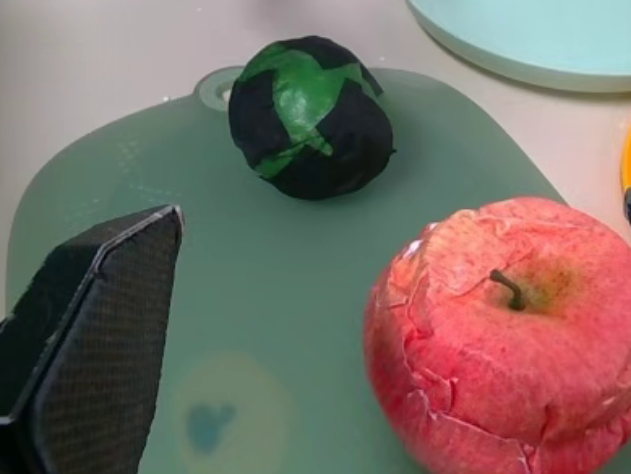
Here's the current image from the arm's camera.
**depth from camera for the spot at pixel <578, 103>
I need it in millimeters.**
I'd say 301 millimetres.

**What's nearer the camera in this picture, the spot at pixel <573, 109> or the spot at pixel <294, 148>?**
The spot at pixel <294, 148>, it seems.

**Report the depth value at the spot at pixel <527, 218>. I need it in millimeters.**
Estimated at 170 millimetres.

**distance from camera to the spot at pixel <127, 367>? I need it in millimeters.**
79 millimetres, roughly.

**Find the distance between the spot at pixel <120, 223> and the camera. I need it in millimeters.**
Around 87 millimetres.

